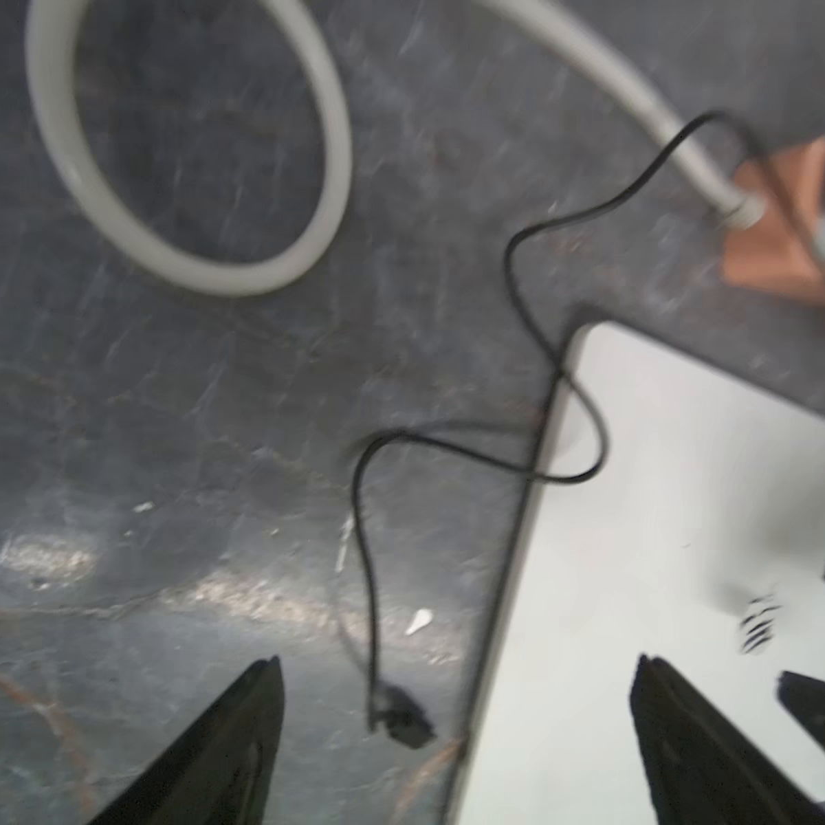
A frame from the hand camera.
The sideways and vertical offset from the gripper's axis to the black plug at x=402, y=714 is 2 cm to the left and 9 cm down.
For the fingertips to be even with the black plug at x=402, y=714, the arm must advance 5 cm.
